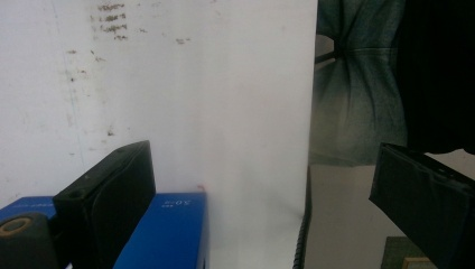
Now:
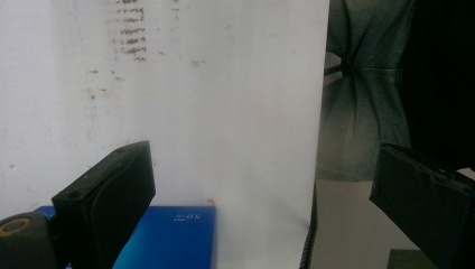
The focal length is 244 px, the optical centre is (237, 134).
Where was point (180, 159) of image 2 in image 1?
[168, 144]
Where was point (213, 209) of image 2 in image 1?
[203, 195]
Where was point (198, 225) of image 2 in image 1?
[188, 211]
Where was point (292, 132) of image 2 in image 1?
[284, 113]
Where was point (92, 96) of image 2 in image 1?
[71, 79]
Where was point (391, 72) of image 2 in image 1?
[385, 51]
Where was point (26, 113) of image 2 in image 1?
[0, 98]
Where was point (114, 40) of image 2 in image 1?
[92, 18]
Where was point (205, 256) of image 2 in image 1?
[194, 241]
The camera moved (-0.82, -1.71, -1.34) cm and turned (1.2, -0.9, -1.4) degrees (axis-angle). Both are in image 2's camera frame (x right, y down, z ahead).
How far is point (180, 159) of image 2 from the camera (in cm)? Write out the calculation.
In image 1: (168, 144)
Lens distortion: small
Without the rotation = (168, 144) rotated by (-1.2, 0.9, 1.4) degrees = (172, 147)
Disparity in y = 147 − 159 = -12 px
Pixels from centre = 147 − 134 = 13 px
Depth = (focal length × move down − pixels from centre × move ahead) ÷ disparity = (244 × (-1.71) − 13 × (-1.34)) ÷ (-12) = (-417.24 − (-17.42)) ÷ (-12) = -399.82 ÷ (-12) = 33.3 cm
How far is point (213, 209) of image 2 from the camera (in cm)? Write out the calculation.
In image 1: (203, 195)
Lens distortion: small
Without the rotation = (203, 195) rotated by (-1.2, 0.9, 1.4) degrees = (205, 200)
Disparity in y = 200 − 209 = -9 px, too small to triangulate
Depth by eye ≈ 33.9 cm
